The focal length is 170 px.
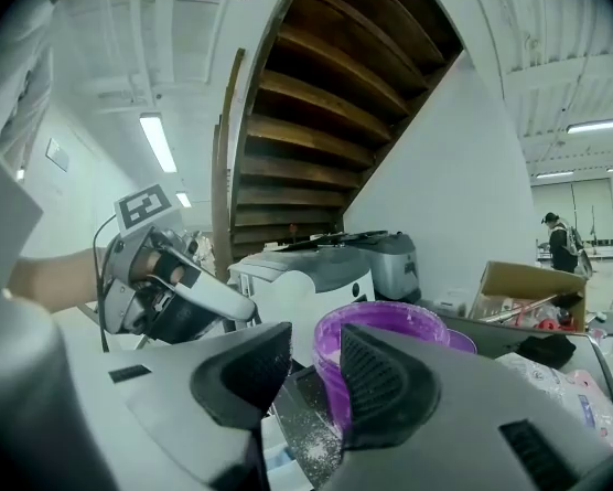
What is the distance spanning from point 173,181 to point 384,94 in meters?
3.776

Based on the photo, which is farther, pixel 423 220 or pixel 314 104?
pixel 423 220

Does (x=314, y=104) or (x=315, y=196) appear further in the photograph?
(x=315, y=196)

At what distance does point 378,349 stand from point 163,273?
179mm

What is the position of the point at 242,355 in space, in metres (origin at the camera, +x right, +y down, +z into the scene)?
(-0.030, 0.050, 0.066)

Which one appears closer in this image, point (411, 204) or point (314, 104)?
point (314, 104)

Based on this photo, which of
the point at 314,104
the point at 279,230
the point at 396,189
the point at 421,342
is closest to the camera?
the point at 421,342

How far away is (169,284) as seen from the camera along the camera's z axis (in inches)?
5.02

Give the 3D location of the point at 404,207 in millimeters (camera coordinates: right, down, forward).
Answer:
(837, -324, 1284)

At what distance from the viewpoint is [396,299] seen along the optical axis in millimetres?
968

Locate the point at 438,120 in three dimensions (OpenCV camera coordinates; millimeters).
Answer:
(1002, -965, 882)

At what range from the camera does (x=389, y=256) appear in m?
0.980

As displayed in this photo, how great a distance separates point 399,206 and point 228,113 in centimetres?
158.9

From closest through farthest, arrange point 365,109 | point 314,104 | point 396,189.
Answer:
1. point 314,104
2. point 365,109
3. point 396,189

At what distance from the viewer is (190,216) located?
400.9 cm

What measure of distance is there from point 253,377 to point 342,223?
1.994 metres

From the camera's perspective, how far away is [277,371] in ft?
0.293

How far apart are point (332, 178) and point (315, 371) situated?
4.794 feet

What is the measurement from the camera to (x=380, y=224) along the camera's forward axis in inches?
59.57

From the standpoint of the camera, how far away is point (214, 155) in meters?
1.382

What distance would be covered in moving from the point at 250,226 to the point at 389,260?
1.285 meters

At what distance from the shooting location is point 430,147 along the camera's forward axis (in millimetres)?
994

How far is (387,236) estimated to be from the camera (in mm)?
1066
